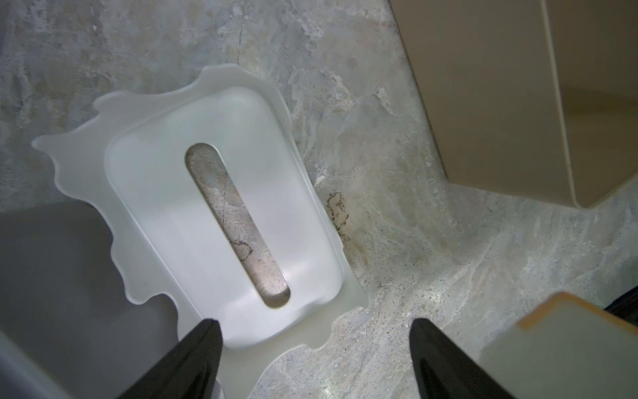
The z-distance from the camera to pixel (462,89) is 14.7 centimeters.
The image puts pixel (172,166) at a depth of 15.6 centimeters.
The z-distance from the camera to pixel (157,112) is 15.0 centimeters.
The range from the camera to pixel (144,198) is 15.7 centimeters.
